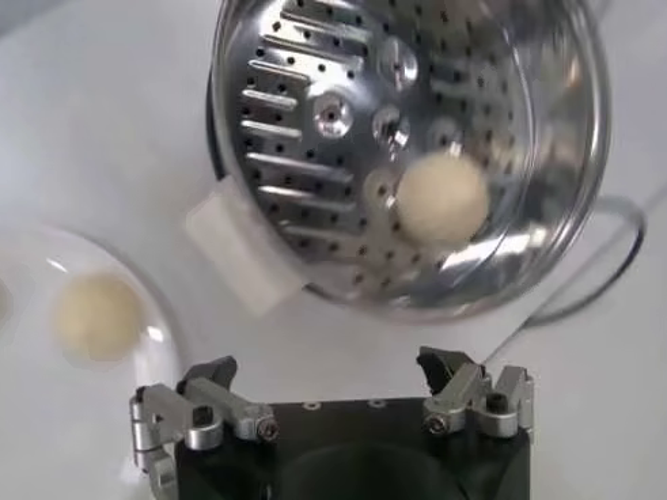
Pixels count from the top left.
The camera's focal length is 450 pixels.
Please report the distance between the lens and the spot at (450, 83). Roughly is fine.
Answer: 16 in
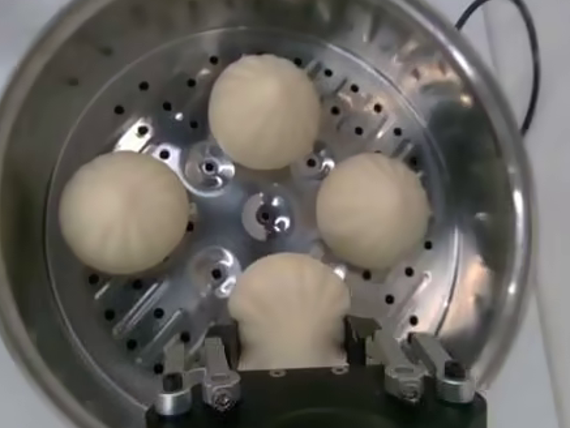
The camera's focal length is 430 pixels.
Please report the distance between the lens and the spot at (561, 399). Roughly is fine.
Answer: 18 in
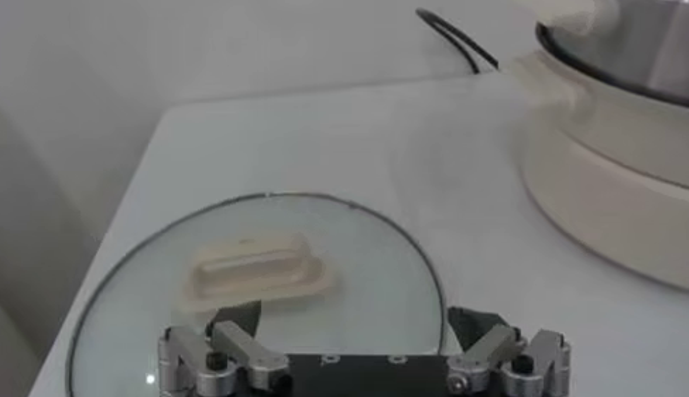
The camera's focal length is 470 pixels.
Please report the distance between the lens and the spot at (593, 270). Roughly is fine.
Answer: 15 in
